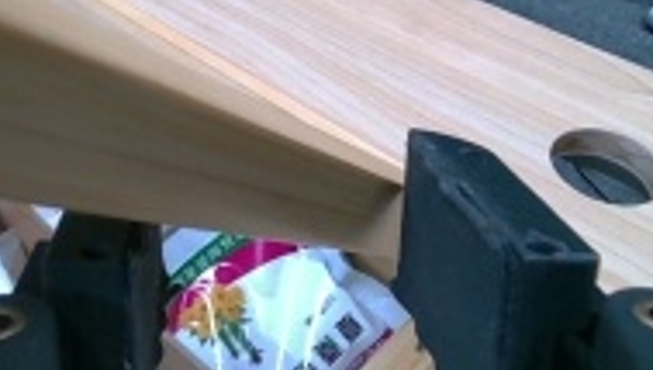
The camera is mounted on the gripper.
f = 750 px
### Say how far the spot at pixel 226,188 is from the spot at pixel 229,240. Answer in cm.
approximately 15.8 cm

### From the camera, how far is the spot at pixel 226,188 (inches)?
approximately 3.0 in

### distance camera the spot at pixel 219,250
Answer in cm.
approximately 22.6 cm

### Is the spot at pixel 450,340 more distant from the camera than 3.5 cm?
yes

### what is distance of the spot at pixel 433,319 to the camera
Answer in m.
approximately 0.092 m

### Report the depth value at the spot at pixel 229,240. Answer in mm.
approximately 231 mm

